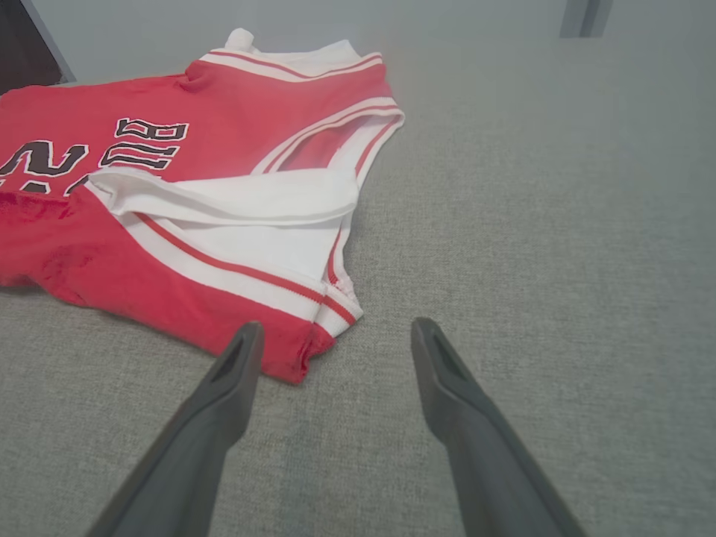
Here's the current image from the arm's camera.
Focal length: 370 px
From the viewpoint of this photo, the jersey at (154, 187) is 16.6 cm away.
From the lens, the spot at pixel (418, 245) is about 17.1 cm away.
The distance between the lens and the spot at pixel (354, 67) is 27.6 cm.
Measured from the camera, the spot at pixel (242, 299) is 14.1 cm away.
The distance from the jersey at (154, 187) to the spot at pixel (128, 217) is 2.0 cm.
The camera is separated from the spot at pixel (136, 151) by 23.4 cm.
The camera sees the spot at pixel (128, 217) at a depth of 16.9 cm.
